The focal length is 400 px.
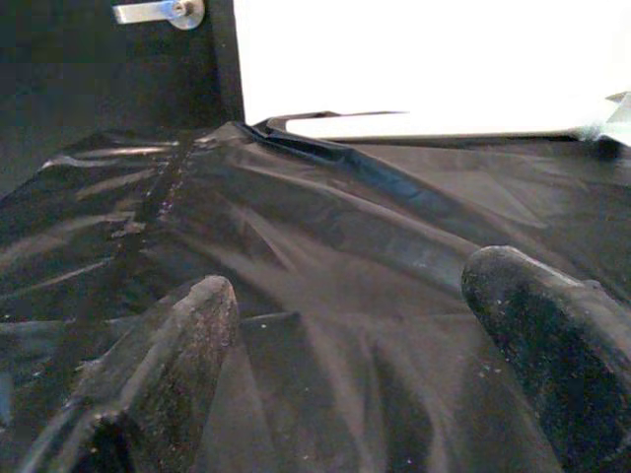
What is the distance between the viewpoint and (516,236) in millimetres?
304

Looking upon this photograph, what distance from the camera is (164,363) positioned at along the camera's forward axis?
0.065m

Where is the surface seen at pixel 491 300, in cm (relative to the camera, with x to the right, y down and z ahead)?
(4.0, 1.5, 9.3)

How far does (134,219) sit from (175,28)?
0.407 metres

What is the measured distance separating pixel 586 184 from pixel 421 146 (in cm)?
17.5

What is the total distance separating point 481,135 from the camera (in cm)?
49.2

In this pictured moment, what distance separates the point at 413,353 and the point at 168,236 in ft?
0.653

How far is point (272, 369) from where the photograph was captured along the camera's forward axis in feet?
0.682

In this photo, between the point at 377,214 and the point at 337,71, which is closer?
the point at 377,214

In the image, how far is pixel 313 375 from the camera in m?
0.205

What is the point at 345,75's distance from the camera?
553mm

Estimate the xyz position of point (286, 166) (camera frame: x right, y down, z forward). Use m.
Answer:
(-0.034, -0.075, 0.420)

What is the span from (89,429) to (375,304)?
0.205m

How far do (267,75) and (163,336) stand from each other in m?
0.546

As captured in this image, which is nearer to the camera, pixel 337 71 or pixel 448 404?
pixel 448 404

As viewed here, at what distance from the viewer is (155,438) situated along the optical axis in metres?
0.063

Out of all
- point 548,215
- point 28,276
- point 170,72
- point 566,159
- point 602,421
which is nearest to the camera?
point 602,421

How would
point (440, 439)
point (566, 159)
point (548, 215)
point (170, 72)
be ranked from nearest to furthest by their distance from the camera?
point (440, 439), point (548, 215), point (566, 159), point (170, 72)

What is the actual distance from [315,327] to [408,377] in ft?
0.191

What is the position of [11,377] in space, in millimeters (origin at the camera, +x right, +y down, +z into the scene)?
(-153, 70, 197)

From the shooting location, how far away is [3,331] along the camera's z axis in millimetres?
221

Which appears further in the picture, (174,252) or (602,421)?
(174,252)

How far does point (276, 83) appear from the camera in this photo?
56.0 cm
